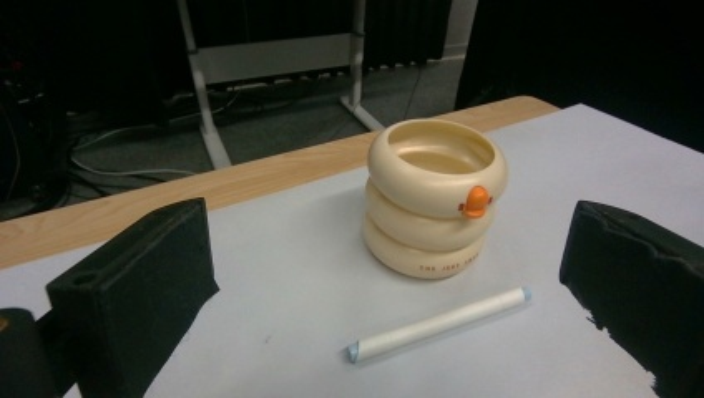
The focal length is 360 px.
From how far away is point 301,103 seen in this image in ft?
6.59

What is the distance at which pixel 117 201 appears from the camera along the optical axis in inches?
14.77

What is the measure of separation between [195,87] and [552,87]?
1.36 m

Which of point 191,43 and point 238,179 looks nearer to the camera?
point 238,179

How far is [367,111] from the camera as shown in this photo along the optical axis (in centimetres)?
194.9

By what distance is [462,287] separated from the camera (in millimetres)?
286

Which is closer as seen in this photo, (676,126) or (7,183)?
(676,126)

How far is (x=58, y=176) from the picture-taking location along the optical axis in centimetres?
131.0

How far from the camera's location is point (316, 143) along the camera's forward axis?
167.9 centimetres

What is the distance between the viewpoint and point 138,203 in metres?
0.37

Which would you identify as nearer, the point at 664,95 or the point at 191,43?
the point at 664,95

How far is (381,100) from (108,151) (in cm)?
138.0

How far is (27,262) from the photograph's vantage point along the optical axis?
286 millimetres

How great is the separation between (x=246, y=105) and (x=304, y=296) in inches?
73.58

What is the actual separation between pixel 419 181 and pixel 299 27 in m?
1.80

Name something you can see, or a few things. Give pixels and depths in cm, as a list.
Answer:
- white marker (440, 324): 24.9 cm

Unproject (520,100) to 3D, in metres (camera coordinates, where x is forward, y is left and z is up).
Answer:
(0.642, -0.301, 0.179)

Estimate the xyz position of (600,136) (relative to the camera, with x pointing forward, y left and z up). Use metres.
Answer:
(0.500, -0.347, 0.088)
